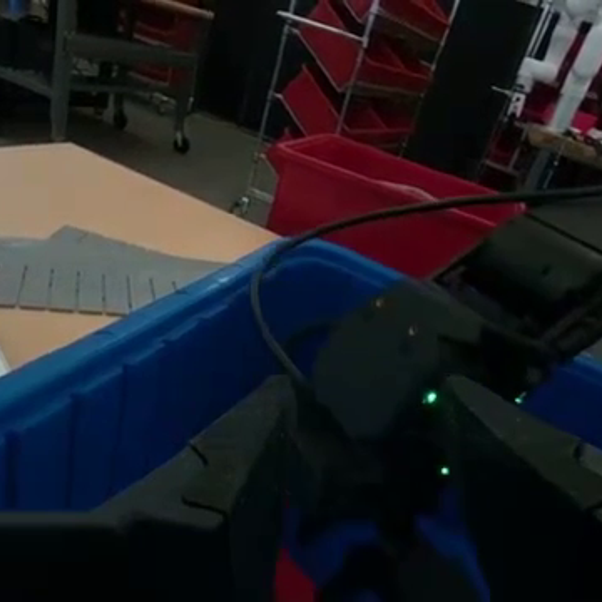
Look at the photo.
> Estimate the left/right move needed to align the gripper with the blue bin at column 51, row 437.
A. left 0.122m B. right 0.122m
A
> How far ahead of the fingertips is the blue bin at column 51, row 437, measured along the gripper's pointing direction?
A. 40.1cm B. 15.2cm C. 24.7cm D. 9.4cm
D
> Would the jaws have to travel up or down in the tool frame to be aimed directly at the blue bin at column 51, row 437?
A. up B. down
B
